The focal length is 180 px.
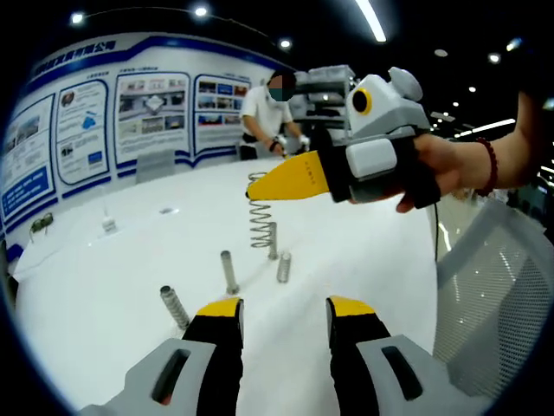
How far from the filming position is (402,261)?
0.25 m

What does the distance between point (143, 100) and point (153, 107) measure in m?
0.17

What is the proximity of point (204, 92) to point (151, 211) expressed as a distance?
2.21m

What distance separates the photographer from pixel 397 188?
155 mm

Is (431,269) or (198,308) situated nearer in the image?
(198,308)

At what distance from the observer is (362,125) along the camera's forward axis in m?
0.15

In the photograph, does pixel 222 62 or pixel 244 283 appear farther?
pixel 222 62

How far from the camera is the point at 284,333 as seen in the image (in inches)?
6.15

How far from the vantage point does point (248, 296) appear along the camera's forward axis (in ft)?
0.66

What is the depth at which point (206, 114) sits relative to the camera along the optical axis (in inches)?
79.35

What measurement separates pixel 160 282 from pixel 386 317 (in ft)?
0.97

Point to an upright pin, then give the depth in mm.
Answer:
(274, 245), 266 mm

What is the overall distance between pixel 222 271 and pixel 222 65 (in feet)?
9.17

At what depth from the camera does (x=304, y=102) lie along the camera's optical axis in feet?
7.90

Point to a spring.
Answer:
[260, 219]

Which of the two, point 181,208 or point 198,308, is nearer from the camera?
point 198,308

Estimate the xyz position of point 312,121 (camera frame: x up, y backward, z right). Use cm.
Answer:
(132.2, -242.3, 44.5)

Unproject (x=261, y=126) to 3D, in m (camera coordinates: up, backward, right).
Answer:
(0.721, -1.409, -0.164)

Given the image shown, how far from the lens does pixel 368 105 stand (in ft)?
0.44
